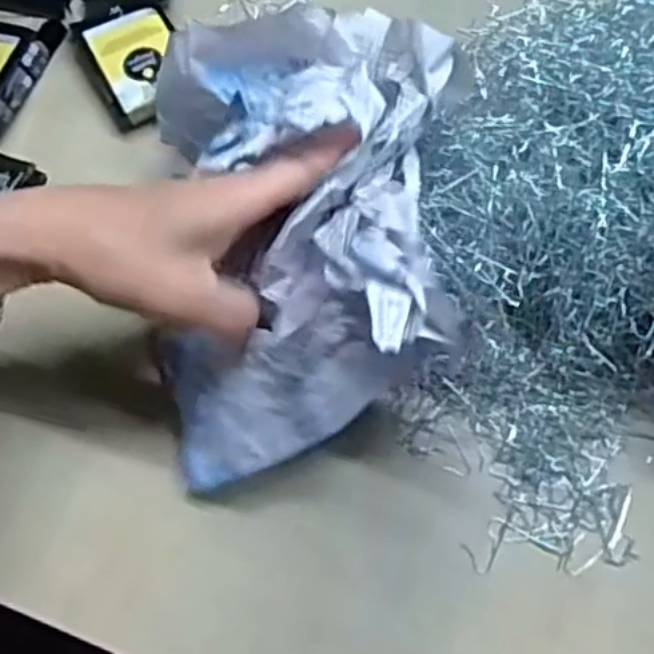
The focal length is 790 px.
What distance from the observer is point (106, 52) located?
460 mm

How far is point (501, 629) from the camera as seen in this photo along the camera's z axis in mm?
391

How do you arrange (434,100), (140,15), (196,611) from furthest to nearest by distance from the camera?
(140,15) → (196,611) → (434,100)

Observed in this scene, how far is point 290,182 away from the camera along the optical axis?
0.347 metres

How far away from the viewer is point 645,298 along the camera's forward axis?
14.18 inches

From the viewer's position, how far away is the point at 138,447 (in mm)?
422

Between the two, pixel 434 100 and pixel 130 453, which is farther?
pixel 130 453

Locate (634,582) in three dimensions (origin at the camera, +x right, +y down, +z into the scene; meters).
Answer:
(0.148, 0.118, 0.393)

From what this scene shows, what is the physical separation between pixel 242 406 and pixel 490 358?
4.95 inches

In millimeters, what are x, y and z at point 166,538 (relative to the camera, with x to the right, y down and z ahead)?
(-73, 95, 412)

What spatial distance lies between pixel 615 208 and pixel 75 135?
0.320 m

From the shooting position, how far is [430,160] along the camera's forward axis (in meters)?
0.374

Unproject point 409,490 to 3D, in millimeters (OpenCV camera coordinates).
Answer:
(43, 76, 409)

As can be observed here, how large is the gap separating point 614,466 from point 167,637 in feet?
0.735

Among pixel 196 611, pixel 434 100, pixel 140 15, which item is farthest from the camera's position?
pixel 140 15

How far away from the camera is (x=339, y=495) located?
413 mm

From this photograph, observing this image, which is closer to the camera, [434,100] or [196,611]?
[434,100]

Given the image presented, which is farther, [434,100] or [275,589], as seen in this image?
[275,589]

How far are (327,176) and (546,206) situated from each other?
0.107 m

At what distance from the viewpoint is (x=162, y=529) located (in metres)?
0.413

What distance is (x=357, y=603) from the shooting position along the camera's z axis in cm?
40.1

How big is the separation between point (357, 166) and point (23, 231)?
5.47 inches

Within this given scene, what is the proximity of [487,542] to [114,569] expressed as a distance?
175 mm
